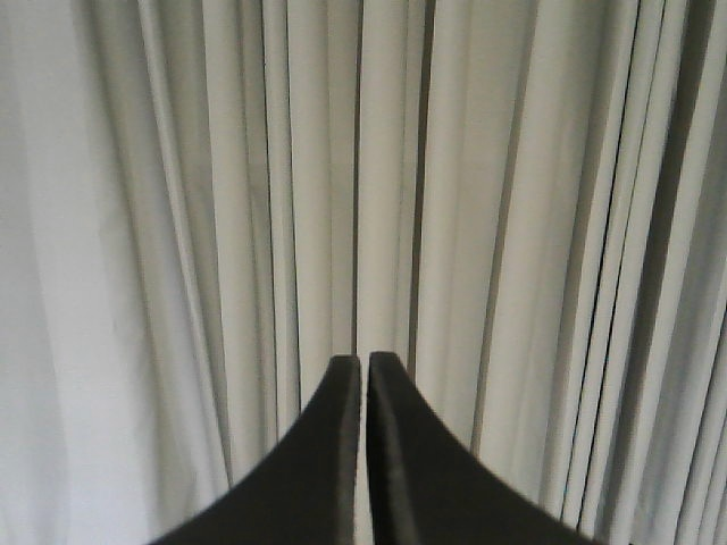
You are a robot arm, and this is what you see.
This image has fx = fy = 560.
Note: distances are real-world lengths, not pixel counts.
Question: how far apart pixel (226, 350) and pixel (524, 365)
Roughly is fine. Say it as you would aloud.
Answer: Five hundred forty-two millimetres

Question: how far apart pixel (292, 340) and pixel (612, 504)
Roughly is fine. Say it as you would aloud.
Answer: Seven hundred seventeen millimetres

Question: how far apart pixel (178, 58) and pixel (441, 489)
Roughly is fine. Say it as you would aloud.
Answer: Nine hundred twelve millimetres

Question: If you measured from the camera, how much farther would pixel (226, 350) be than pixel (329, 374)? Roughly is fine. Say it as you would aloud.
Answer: Nine hundred four millimetres

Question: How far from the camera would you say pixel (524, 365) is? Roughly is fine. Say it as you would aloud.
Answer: One thousand thirty-seven millimetres

